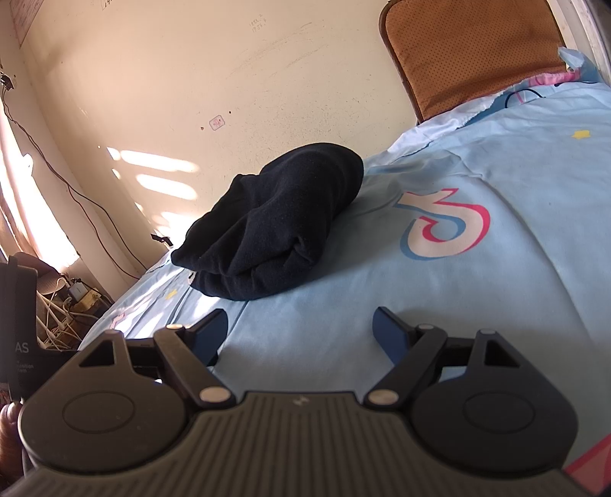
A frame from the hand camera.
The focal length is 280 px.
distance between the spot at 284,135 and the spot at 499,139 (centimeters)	35
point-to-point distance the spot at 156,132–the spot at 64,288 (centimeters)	61
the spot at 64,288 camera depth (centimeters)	68
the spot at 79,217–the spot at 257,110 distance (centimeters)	68
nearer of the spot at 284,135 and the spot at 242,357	spot at 242,357
